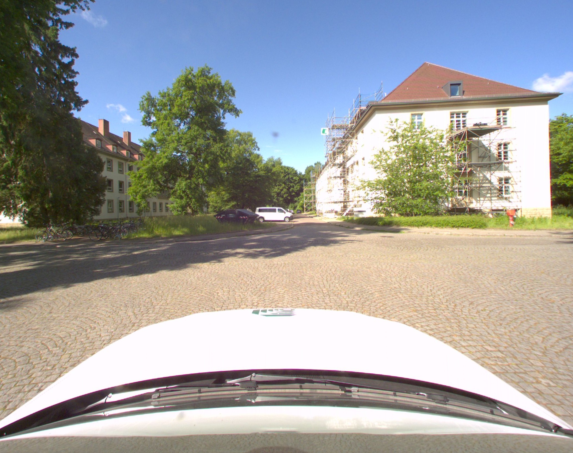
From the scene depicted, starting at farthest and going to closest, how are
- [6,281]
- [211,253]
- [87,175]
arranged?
[87,175] → [211,253] → [6,281]

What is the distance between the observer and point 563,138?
22987mm

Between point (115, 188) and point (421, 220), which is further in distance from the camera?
point (115, 188)

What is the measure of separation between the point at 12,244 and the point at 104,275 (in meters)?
15.5

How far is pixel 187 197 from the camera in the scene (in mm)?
40404

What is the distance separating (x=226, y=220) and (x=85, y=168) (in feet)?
53.3

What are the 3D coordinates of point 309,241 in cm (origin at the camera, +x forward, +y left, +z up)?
(1209, -99, -65)

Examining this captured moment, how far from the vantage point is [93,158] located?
1033 inches

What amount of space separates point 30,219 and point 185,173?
21.8 m

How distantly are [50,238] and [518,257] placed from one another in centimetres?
2310

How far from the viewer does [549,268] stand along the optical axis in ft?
21.8

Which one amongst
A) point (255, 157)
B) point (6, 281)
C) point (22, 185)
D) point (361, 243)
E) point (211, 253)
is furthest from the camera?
point (255, 157)

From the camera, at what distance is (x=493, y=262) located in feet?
24.2

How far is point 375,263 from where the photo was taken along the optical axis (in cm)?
734

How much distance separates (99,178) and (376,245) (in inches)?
1100

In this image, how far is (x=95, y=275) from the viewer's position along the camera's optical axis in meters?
6.45

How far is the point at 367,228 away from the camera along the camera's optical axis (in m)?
20.3

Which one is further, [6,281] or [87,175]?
[87,175]

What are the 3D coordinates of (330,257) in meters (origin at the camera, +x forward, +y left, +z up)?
(8.41, -1.33, -0.93)

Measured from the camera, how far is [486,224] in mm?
16786

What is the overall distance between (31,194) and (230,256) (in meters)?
21.0

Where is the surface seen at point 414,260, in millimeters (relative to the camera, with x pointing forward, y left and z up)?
(7668, -3518, -920)

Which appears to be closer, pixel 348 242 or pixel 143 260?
pixel 143 260
